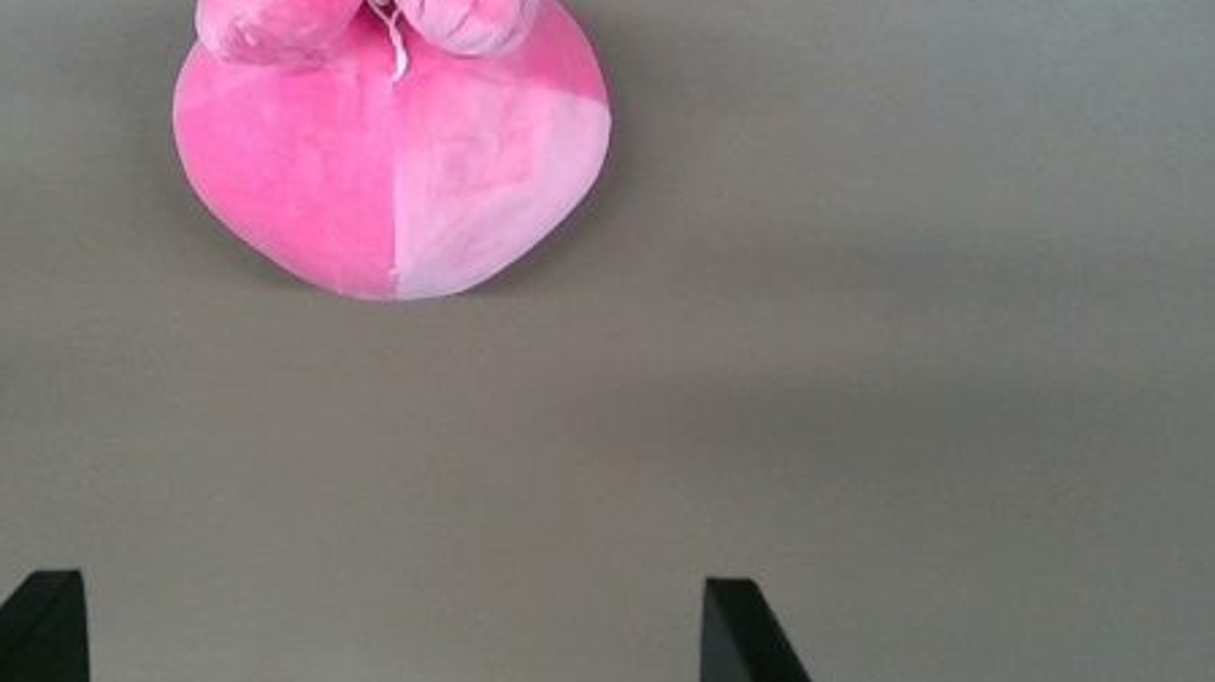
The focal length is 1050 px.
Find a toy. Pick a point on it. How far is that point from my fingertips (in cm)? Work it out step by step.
Where the fingertips would meet: at (406, 604), depth ≈ 16.4 cm
Toy: at (393, 117), depth ≈ 37.5 cm
Forward = object depth - fingertip depth = 37.5 - 16.4 = 21.1 cm
Right of the fingertips ≈ -1.8 cm
Down from the fingertips ≈ -9.7 cm
Distance = √(forward² + right² + down²) = √(21.1² + (-1.8)² + (-9.7)²) = 23.3 cm
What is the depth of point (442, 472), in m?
0.562
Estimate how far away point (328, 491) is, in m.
0.564
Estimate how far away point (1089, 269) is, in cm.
53.9
